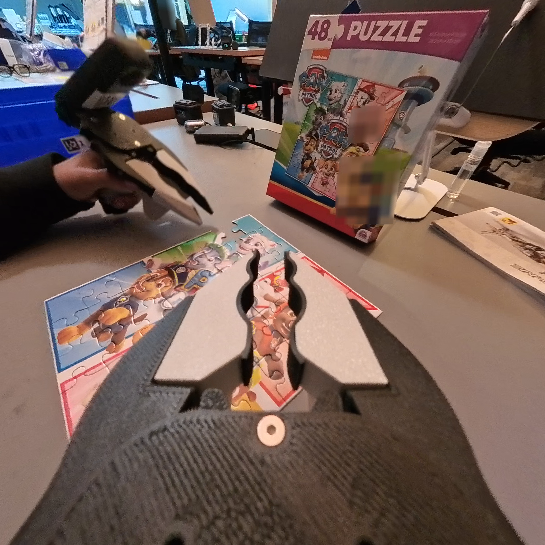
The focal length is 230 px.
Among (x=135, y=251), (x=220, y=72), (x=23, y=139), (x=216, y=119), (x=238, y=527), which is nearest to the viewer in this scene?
(x=238, y=527)

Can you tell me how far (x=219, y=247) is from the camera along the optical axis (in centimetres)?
30.1

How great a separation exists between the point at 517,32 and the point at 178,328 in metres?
0.378

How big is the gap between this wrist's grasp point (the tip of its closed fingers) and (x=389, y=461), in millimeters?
121

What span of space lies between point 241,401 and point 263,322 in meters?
0.071

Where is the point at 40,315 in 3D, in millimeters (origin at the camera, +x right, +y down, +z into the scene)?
(-230, 42, 227)

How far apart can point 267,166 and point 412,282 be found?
0.366 m

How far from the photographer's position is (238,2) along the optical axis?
4893 mm

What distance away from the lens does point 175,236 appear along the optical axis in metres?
0.316

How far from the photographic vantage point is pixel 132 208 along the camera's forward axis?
36.5cm

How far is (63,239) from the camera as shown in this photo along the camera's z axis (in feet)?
1.011

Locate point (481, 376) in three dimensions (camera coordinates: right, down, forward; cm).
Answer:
(17.4, 8.7, 19.0)

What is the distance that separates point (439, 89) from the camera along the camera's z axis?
21.1 cm

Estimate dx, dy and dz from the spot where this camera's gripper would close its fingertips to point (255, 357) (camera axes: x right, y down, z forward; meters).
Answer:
(-0.014, 0.088, 0.046)

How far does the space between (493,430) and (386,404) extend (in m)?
0.185

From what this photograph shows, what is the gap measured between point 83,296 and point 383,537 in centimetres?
30.1

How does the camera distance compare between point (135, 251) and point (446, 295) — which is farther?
point (135, 251)

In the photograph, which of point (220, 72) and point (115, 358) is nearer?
point (115, 358)

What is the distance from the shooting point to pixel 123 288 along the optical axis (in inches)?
9.90

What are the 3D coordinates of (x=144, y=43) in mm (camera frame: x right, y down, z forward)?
(-1873, -3357, 3349)

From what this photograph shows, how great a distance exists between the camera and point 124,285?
0.254 metres

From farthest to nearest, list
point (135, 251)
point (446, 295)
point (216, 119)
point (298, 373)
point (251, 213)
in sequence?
point (216, 119) → point (251, 213) → point (135, 251) → point (446, 295) → point (298, 373)

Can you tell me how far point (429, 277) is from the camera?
10.53 inches

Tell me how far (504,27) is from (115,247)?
47.6 cm

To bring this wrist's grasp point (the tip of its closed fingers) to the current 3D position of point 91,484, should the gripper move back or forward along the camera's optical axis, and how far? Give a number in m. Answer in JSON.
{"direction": "back", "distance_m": 0.110}

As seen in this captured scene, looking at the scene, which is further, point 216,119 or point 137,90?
point 137,90

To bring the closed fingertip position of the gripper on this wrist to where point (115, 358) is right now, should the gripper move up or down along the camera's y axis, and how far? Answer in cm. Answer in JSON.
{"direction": "down", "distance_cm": 8.9}
